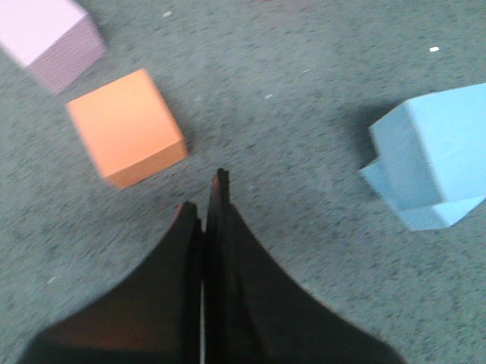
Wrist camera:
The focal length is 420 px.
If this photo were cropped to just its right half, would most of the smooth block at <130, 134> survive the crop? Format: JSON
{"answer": "no"}
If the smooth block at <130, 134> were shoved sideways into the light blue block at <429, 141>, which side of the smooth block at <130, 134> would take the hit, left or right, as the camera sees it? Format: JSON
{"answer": "right"}
